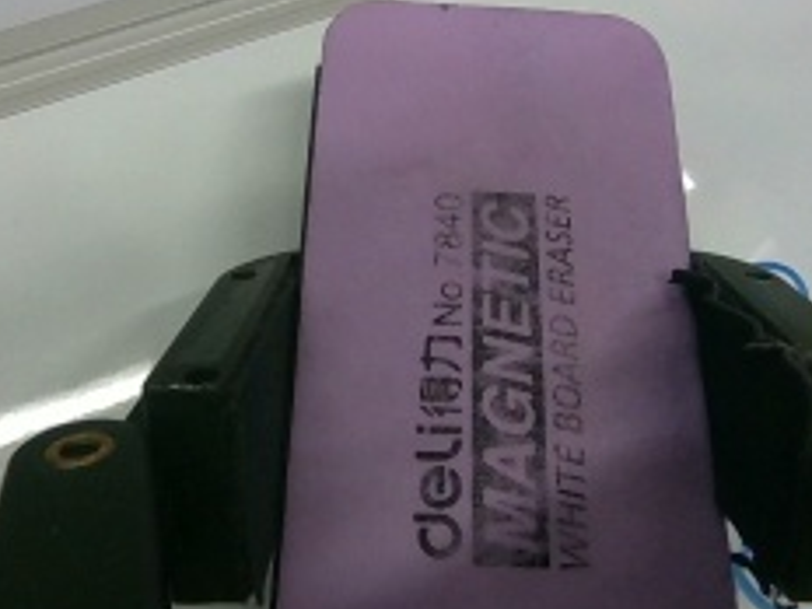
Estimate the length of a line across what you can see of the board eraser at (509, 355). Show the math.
Actual span ≈ 4.4 cm
Edge pixels: (299, 355), (694, 355)
Apparent span = 694 − 299 = 395 px
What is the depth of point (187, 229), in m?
0.12
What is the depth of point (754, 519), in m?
0.07
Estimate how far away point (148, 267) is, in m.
0.12
